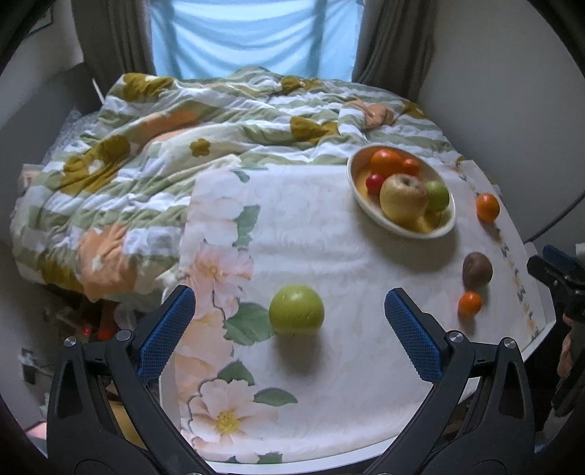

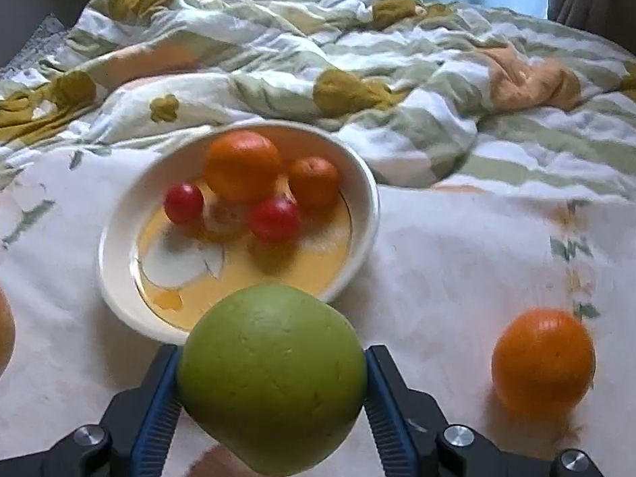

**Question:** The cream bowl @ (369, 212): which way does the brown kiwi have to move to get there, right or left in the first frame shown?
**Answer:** left

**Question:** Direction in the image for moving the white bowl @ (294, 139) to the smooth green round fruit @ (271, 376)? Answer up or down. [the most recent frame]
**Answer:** down

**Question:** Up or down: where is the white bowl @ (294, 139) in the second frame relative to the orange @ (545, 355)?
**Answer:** up

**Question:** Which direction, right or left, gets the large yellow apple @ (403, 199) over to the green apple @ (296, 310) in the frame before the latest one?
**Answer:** left

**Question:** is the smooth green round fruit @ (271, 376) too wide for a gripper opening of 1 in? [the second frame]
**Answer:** Yes.

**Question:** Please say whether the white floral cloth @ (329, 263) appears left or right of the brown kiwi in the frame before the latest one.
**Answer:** left

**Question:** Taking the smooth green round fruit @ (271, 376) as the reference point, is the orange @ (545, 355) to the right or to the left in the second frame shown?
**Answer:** right

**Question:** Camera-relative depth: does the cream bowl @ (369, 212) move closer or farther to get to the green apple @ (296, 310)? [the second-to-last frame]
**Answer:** closer

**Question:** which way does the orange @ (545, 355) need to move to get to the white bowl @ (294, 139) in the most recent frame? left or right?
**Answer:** left

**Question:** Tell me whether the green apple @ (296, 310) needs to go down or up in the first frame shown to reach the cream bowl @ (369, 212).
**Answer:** up

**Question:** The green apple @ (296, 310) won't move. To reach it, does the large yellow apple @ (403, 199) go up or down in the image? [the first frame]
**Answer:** down

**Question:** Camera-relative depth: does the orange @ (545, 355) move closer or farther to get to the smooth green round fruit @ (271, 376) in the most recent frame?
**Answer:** closer

